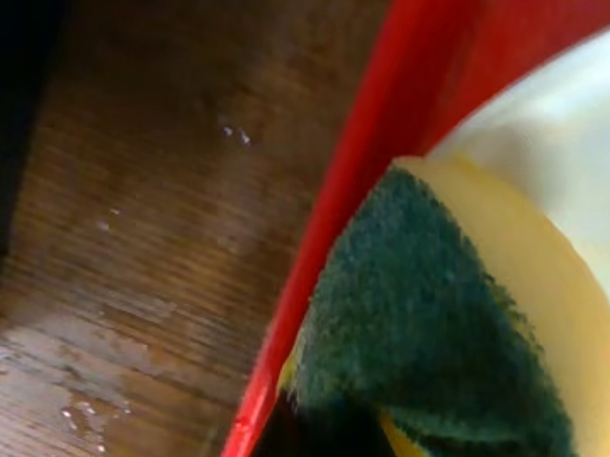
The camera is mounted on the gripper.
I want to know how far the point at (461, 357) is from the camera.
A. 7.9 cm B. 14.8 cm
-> A. 7.9 cm
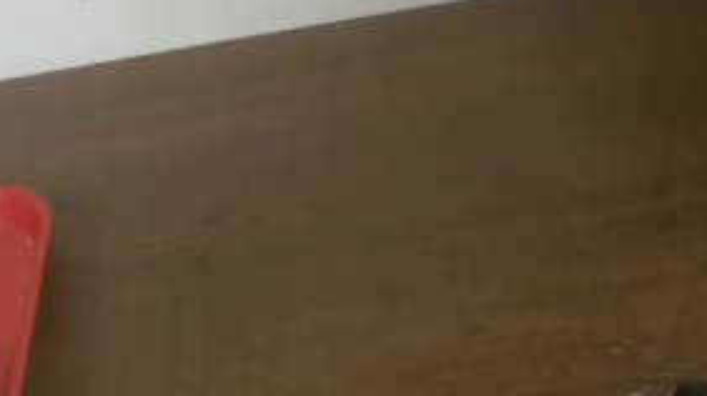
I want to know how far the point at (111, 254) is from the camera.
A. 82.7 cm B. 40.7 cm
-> B. 40.7 cm
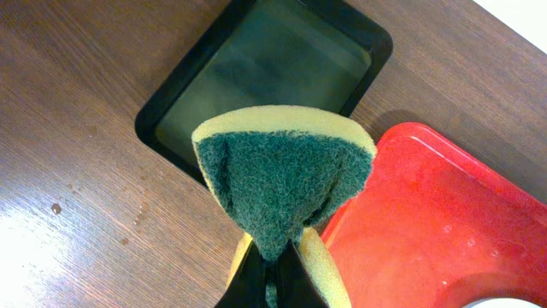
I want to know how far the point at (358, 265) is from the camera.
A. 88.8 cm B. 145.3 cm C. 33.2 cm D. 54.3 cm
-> C. 33.2 cm
